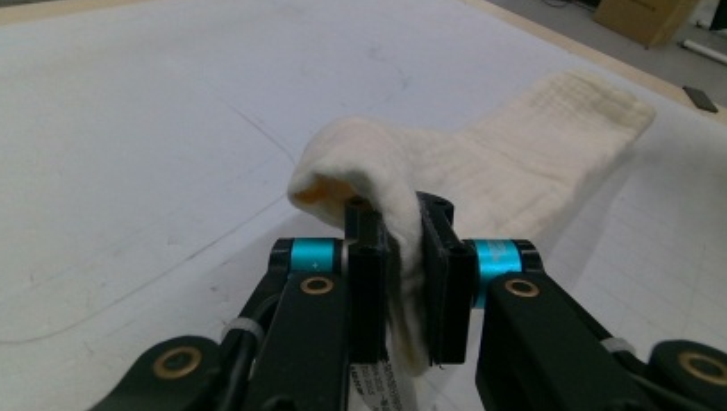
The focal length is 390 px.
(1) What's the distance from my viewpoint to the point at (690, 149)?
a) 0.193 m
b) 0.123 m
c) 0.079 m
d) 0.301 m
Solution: d
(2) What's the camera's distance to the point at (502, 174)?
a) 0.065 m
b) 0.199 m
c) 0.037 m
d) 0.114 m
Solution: b
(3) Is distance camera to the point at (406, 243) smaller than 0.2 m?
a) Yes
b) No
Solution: a
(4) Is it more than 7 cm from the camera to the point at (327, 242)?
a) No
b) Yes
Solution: b
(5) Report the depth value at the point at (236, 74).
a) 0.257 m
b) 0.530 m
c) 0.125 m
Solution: a
